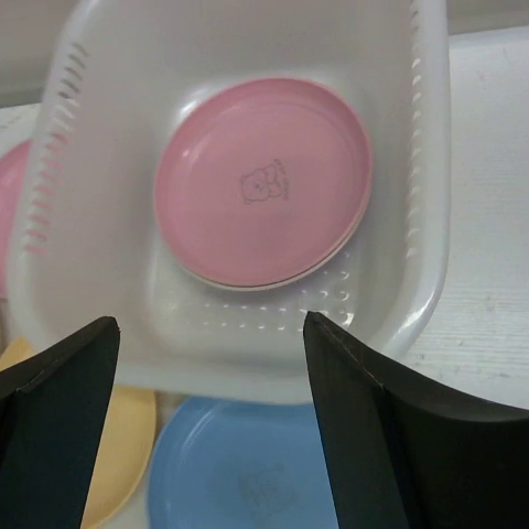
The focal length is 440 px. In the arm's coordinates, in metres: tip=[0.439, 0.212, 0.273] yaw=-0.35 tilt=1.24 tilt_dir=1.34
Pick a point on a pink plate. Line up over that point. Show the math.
Pink plate: pixel (263, 176)
Where the gripper would land: (281, 364)
Gap right in the image ~ -0.027 m
Gap up in the image ~ 0.184 m
Image right, in the arm's axes = (cos(yaw), sin(yaw)) = (cos(-0.35), sin(-0.35)) = (0.939, -0.343)
Image up, in the arm's axes = (-sin(yaw), cos(yaw)) = (0.343, 0.939)
Move = gap right * image right + gap up * image up = -0.027 * (0.939, -0.343) + 0.184 * (0.343, 0.939) = (0.038, 0.182) m
New position = tip + move = (0.439, 0.212) + (0.038, 0.182) = (0.477, 0.394) m
Distance to move = sqrt(0.038**2 + 0.182**2) = 0.186 m
Lined up before moving (within 0.02 m)? 0.186 >= 0.02, so no
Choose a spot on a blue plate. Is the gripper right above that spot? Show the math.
Blue plate: pixel (237, 465)
Where the gripper would land: (281, 364)
Gap right in the image ~ -0.068 m
Gap up in the image ~ -0.065 m
Image right, in the arm's axes = (cos(yaw), sin(yaw)) = (cos(-0.35), sin(-0.35)) = (0.939, -0.343)
Image up, in the arm's axes = (-sin(yaw), cos(yaw)) = (0.343, 0.939)
Move = gap right * image right + gap up * image up = -0.068 * (0.939, -0.343) + (-0.065) * (0.343, 0.939) = (-0.086, -0.038) m
New position = tip + move = (0.439, 0.212) + (-0.086, -0.038) = (0.353, 0.174) m
Distance to move = sqrt((-0.086)**2 + (-0.038)**2) = 0.094 m
Lined up (within 0.02 m)? 0.094 >= 0.02, so no
